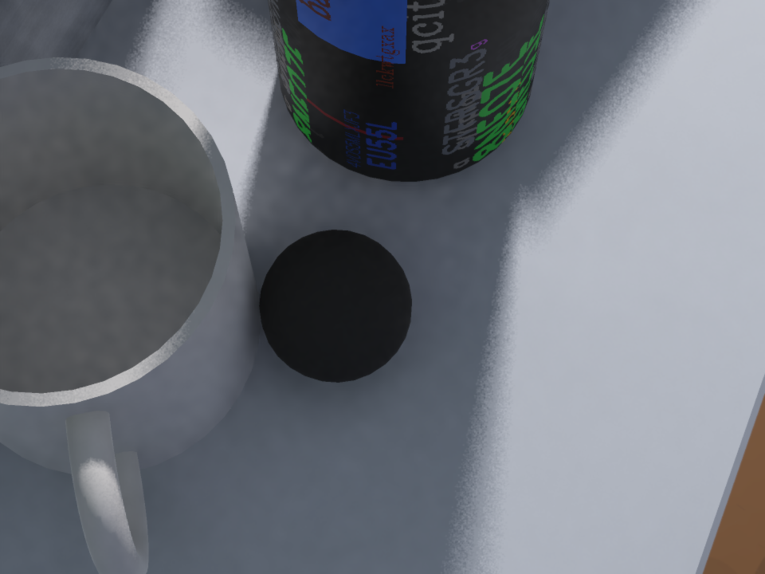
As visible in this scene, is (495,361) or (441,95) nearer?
(441,95)

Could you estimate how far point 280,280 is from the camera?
390 millimetres

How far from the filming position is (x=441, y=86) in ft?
1.227

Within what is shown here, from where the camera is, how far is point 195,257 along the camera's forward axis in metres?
0.424

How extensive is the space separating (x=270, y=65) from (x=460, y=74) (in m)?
0.093

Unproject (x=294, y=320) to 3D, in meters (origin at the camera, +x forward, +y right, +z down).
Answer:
(0.386, -0.022, 0.008)

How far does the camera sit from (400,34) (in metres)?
0.347

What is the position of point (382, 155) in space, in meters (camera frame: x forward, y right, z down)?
(0.413, 0.000, -0.035)

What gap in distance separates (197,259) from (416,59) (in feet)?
0.325

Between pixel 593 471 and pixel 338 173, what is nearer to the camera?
pixel 593 471

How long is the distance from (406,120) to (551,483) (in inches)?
4.06

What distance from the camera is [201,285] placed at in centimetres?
42.2

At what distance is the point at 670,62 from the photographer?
1.468 feet

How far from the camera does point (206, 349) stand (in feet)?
1.183

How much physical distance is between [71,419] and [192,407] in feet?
0.141

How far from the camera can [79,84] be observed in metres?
0.371

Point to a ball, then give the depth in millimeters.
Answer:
(335, 305), 383 millimeters

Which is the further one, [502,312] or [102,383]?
[502,312]
